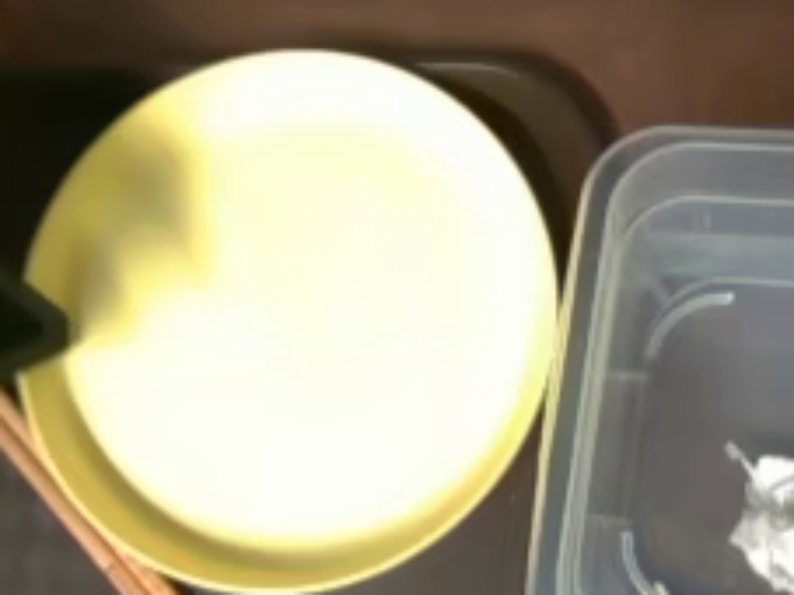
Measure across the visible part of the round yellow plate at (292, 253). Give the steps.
Real span: about 18.5 cm
Opposite edges: (288, 54), (288, 593)
Apparent span = 593 - 54 = 539 px
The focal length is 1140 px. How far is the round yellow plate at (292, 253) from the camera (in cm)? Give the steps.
Distance = focal length * real span / apparent span = 1140 * 18.5 / 539 = 39.1 cm
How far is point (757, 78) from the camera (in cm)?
36.6
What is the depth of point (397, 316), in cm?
38.6
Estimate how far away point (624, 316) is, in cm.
27.1
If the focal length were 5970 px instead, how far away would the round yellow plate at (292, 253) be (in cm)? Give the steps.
Distance = focal length * real span / apparent span = 5970 * 18.5 / 539 = 204.9 cm
